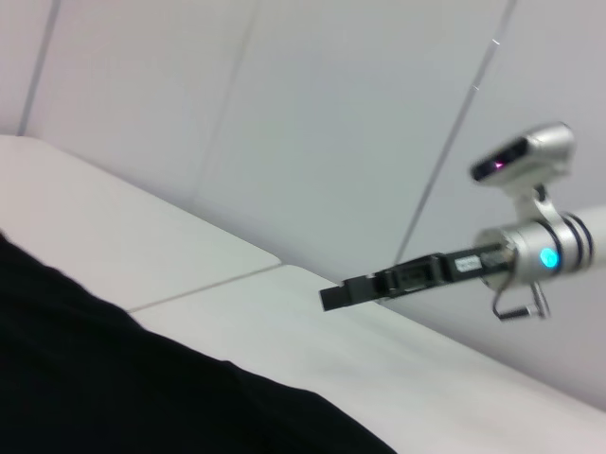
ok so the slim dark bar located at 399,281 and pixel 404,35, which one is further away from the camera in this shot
Looks like pixel 404,35.
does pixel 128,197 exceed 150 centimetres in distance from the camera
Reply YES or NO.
NO
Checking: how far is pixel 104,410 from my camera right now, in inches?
Looks like 16.6 inches.
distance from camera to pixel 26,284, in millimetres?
Somewhere near 553 millimetres.
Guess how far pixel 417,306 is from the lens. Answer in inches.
About 36.4 inches from the camera.
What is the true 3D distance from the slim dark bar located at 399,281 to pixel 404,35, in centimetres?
48.4 centimetres
